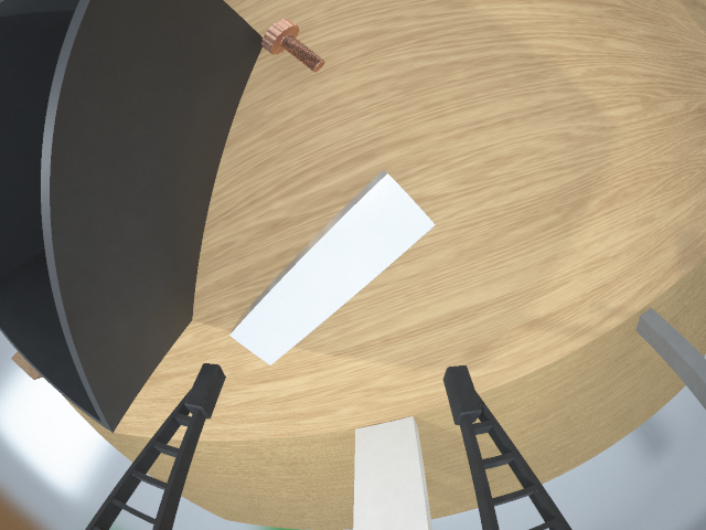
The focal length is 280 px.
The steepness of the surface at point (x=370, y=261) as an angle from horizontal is 0°.
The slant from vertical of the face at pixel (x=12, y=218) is 0°.
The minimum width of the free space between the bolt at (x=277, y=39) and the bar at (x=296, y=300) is 0.060m.
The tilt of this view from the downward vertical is 25°.
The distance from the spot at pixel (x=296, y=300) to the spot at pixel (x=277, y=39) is 0.133m.
